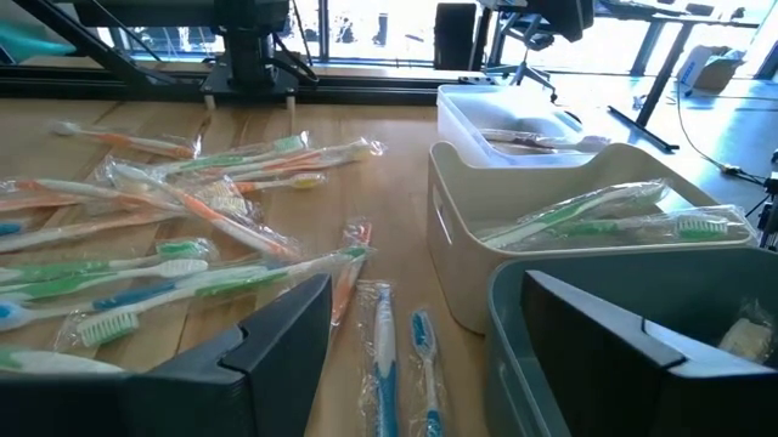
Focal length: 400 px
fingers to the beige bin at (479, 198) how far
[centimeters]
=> About 25.3 cm
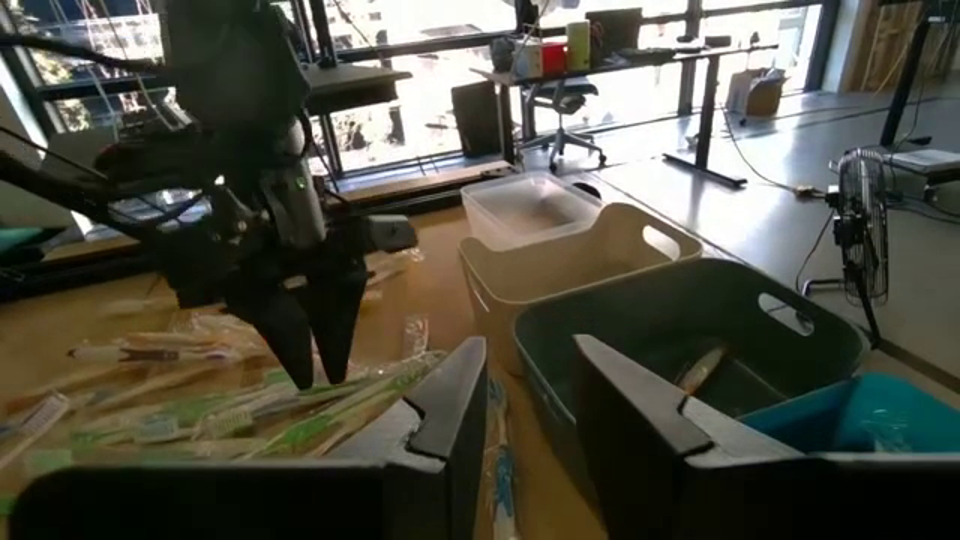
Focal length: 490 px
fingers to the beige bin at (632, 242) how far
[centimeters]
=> About 43.1 cm
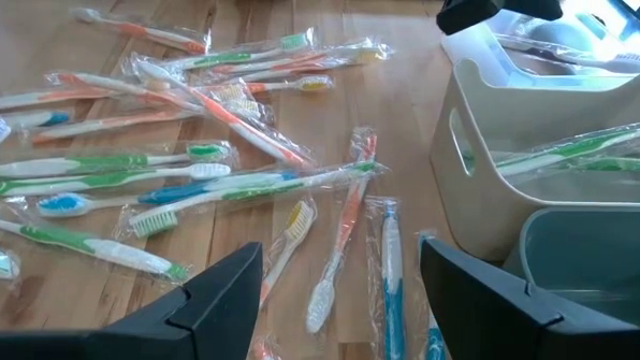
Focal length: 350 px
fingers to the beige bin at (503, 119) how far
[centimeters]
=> About 26.5 cm
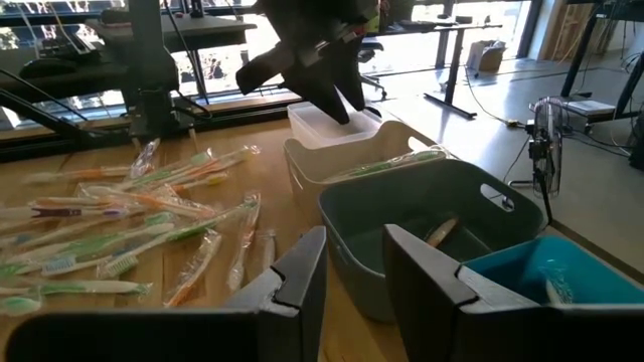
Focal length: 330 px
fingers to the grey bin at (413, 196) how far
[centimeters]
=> About 31.7 cm
